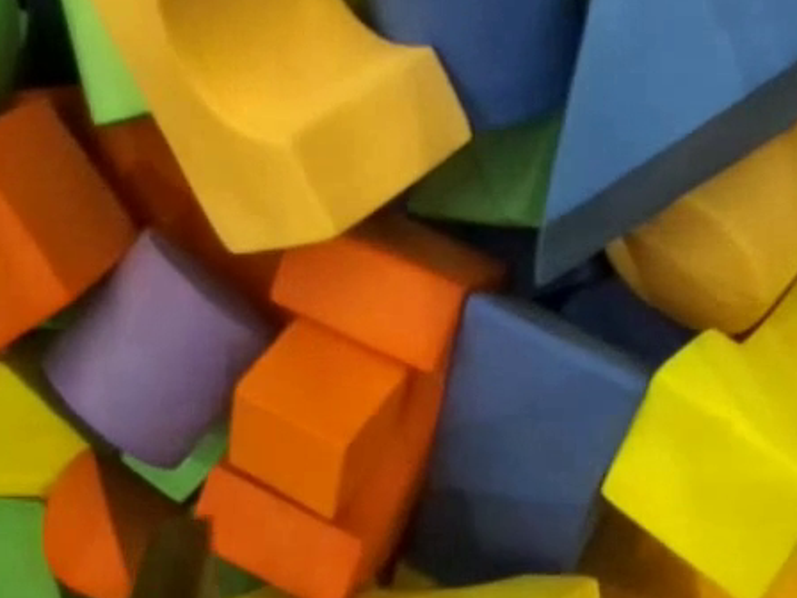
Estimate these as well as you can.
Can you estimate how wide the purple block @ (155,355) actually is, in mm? About 36 mm
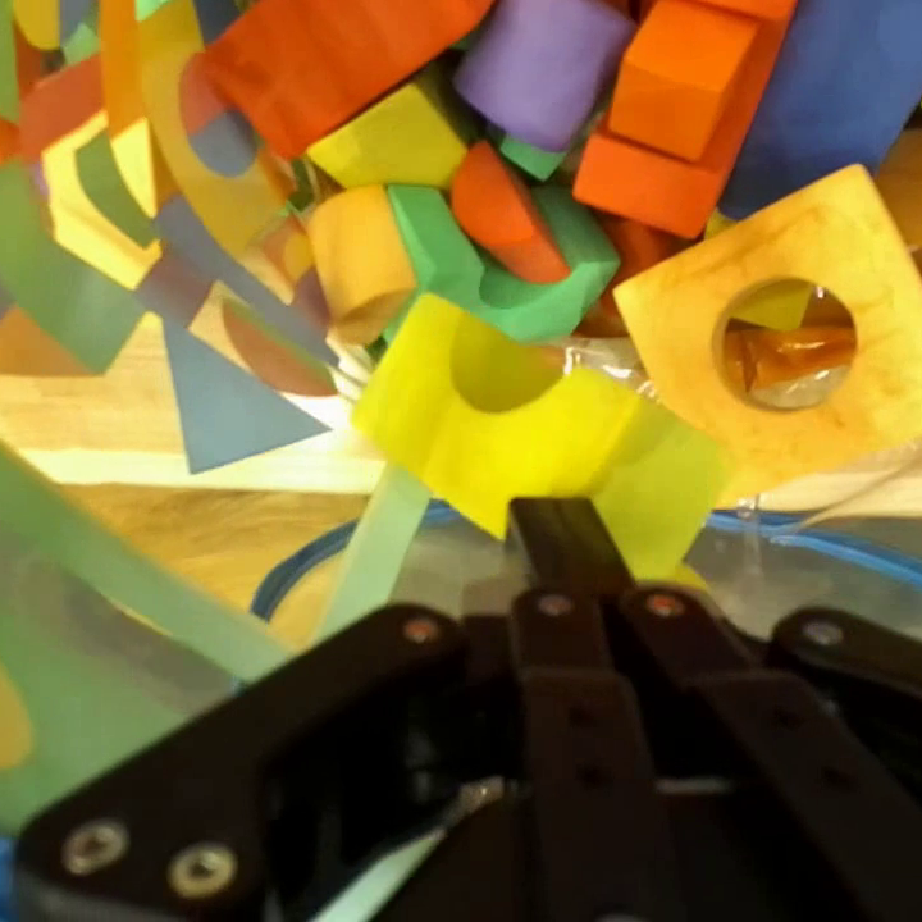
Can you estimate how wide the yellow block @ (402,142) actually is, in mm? About 38 mm
